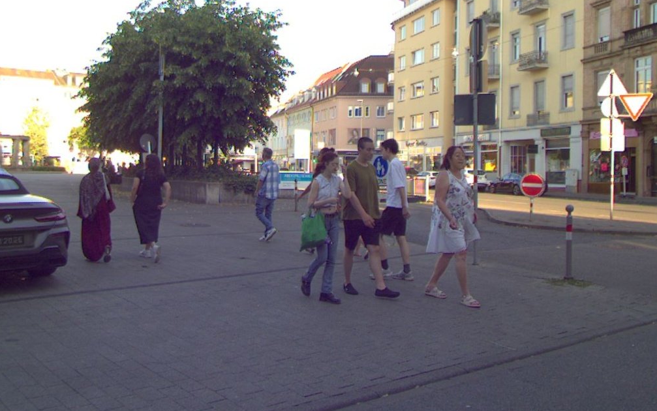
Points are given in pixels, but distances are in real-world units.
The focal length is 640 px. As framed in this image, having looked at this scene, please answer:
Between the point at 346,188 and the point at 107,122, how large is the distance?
67.1 feet

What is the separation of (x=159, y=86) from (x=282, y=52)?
4255 mm

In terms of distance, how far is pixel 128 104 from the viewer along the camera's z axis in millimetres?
23463

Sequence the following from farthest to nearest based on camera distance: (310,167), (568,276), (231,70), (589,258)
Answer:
(231,70) > (589,258) > (568,276) > (310,167)

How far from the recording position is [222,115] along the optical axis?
68.8 ft

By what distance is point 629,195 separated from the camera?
36322mm

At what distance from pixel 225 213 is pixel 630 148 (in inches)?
1261

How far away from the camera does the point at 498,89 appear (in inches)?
2048

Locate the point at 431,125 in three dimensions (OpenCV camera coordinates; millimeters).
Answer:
(9505, -7369, 62601)

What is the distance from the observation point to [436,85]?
61478 mm

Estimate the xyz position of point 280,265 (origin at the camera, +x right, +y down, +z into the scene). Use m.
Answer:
(-0.69, 0.79, 8.94)

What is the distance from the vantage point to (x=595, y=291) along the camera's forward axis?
8168 millimetres

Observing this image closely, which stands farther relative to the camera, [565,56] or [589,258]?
[565,56]

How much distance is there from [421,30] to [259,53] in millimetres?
46455

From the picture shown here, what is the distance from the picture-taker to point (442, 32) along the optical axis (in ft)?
199

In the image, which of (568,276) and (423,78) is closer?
(568,276)

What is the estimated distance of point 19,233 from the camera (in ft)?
22.6

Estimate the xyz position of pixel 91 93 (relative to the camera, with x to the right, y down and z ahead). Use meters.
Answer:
(-10.06, -4.54, 25.95)

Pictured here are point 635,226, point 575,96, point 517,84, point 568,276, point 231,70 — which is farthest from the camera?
point 517,84

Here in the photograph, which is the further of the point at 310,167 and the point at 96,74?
the point at 96,74

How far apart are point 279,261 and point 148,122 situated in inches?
666

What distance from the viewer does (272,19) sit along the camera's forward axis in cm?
2103

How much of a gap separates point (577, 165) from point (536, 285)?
3792 centimetres
